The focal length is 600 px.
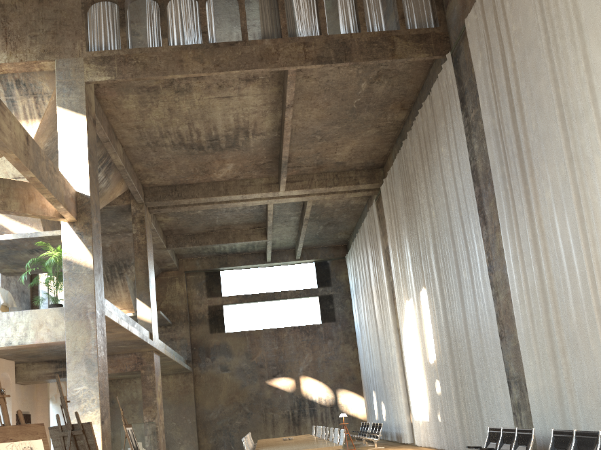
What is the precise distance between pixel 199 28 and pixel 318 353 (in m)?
17.8

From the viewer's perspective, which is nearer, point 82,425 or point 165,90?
point 82,425

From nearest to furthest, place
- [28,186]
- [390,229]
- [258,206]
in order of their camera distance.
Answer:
[28,186], [390,229], [258,206]

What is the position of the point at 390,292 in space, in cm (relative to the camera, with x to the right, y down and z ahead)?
(314, 234, 2070)

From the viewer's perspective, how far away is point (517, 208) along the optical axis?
10.5 meters

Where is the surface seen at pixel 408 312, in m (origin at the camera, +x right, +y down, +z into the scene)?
(3.27, 2.65, 17.95)

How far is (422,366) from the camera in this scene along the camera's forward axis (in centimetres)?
1687

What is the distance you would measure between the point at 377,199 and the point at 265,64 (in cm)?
973

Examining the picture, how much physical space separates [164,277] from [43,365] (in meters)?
10.7

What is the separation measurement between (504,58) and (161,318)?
1914 centimetres

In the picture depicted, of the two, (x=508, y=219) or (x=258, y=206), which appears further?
(x=258, y=206)

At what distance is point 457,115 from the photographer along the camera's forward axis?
1323 centimetres

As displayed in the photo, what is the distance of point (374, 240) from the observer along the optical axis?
2214 cm

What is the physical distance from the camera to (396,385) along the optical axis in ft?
66.4

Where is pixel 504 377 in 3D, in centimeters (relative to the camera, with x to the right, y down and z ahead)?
(397, 294, 1139)

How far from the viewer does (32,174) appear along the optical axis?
9.90m

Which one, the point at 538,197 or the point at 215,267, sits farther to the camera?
the point at 215,267

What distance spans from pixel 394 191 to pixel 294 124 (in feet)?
12.9

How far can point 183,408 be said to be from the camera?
1048 inches

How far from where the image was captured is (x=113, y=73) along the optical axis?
13240 mm

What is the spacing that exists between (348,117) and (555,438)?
11.2 metres

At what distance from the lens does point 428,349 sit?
1615cm

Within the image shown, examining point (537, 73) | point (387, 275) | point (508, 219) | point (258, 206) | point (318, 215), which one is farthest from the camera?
point (318, 215)
